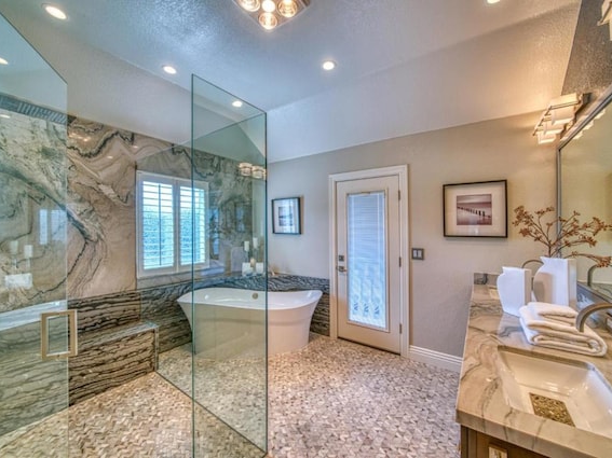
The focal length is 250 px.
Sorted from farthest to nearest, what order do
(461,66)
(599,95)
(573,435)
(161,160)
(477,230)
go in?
(161,160) > (477,230) > (461,66) > (599,95) > (573,435)

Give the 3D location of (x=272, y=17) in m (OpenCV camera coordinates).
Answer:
(-0.20, -1.31, 1.58)

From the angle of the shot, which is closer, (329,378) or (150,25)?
(150,25)

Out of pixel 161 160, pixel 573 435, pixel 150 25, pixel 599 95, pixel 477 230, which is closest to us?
pixel 573 435

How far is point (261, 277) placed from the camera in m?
2.97

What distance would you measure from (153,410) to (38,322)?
119 cm

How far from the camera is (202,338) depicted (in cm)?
275

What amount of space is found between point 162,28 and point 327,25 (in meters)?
1.13

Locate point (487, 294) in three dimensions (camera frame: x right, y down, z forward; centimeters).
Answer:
(153, 56, 212)

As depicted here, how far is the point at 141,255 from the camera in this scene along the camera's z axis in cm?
309

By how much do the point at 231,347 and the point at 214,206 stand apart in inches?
60.6

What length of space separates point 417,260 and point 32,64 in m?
3.74

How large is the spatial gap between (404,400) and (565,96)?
2581 millimetres

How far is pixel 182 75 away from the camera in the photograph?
235 cm

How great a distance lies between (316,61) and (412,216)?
181 cm

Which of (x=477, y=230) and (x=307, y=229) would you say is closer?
(x=477, y=230)

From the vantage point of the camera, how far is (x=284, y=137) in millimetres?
3486

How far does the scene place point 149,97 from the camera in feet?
8.41

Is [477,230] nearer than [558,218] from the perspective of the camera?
No

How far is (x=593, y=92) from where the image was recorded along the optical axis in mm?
1525

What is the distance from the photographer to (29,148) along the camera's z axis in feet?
7.26

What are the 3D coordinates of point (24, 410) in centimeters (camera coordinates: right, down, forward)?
(-210, 135, 193)

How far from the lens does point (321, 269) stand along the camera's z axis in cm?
352
